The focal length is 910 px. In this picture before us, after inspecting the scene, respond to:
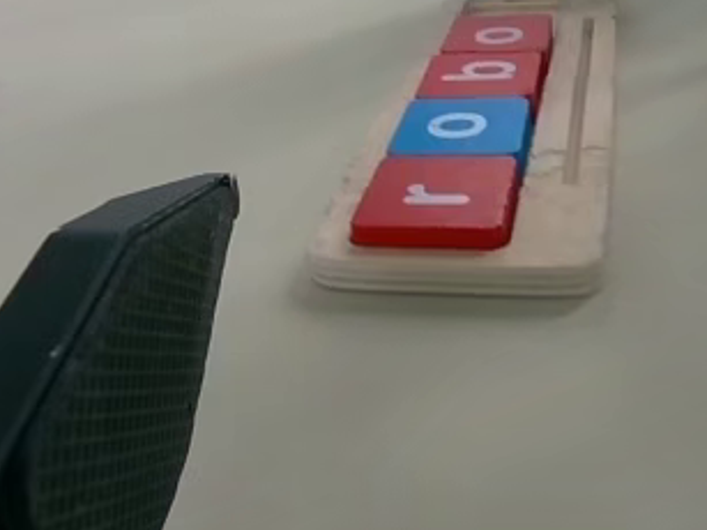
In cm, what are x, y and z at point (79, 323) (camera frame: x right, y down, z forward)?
(-1.9, 0.4, 6.8)

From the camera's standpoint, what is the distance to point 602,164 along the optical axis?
19.3cm

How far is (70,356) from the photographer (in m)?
0.066

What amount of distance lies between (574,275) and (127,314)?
109 millimetres

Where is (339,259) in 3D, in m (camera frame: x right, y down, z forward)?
(-0.002, -0.001, 0.177)

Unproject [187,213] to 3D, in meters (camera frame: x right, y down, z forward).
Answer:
(-0.015, -0.005, 0.086)

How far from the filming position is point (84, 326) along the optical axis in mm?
68

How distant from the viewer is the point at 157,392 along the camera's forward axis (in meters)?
0.080

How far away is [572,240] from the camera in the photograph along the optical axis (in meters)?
0.171

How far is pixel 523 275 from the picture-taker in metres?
0.167

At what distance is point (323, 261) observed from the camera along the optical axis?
178 mm

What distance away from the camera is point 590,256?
0.166 metres

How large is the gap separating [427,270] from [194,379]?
8.6cm

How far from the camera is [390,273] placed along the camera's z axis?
17.4cm
